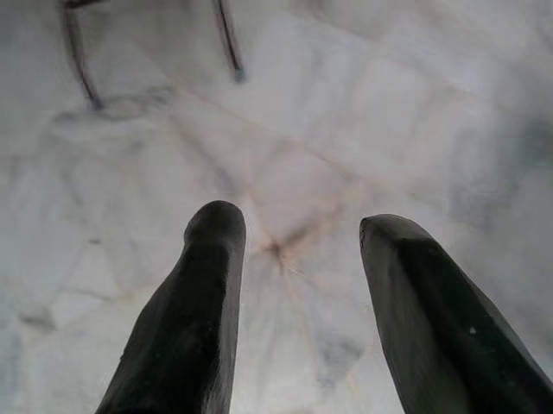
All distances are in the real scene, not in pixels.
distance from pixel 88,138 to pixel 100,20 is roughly 0.330 m
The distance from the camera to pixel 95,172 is 0.868 m.
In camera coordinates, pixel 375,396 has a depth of 0.639 m.
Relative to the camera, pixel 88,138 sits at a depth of 0.888 m.
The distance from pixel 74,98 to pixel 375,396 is 0.986 m.
